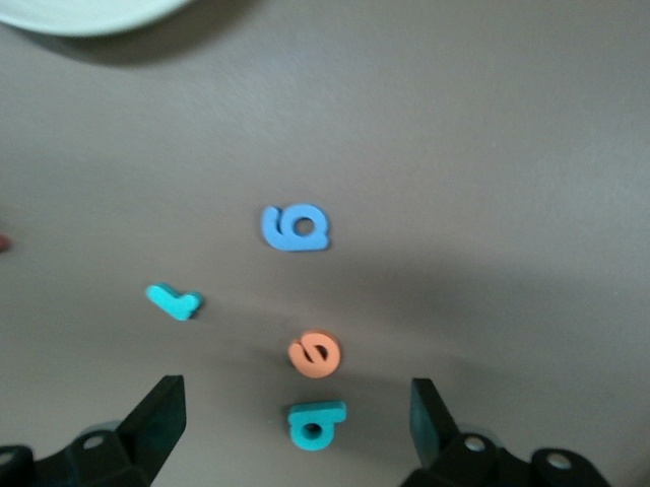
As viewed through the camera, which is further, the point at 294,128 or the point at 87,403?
the point at 87,403

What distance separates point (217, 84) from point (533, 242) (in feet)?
0.599

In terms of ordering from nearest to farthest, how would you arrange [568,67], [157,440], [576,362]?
[157,440] < [568,67] < [576,362]

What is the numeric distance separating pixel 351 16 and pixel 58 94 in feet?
0.511

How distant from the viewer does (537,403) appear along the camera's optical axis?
8.57 inches

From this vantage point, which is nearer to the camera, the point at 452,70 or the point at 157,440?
the point at 157,440

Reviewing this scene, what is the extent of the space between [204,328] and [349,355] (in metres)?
0.082

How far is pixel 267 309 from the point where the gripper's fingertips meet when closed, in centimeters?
6.1

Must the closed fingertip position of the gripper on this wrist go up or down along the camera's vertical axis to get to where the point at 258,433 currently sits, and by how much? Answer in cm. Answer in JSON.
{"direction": "down", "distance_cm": 5.0}

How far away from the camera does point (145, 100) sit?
0.201 m

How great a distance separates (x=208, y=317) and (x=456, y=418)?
5.93 inches

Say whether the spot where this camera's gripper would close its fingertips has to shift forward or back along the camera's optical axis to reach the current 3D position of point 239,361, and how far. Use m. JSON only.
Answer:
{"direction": "forward", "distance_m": 0.057}

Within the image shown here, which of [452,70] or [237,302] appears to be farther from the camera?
[237,302]

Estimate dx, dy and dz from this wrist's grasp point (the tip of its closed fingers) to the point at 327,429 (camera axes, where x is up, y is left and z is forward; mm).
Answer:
(-43, -11, 53)

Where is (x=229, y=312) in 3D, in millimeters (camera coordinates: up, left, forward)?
(-37, 54, 217)

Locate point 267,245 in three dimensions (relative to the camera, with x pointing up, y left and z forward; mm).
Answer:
(0, 32, 210)

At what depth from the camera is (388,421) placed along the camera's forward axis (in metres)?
0.223

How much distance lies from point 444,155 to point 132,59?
166mm

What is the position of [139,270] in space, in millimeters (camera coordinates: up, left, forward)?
(-14, 103, 215)

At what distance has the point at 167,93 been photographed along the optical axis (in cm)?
20.0

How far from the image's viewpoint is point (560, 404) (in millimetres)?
217

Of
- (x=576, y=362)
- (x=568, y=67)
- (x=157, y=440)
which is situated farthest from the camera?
(x=576, y=362)

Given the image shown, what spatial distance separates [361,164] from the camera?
0.202 m

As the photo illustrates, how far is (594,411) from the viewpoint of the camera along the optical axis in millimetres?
217

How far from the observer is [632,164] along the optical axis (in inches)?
7.78

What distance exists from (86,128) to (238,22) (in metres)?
0.096

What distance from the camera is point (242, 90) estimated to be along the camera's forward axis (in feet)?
0.653
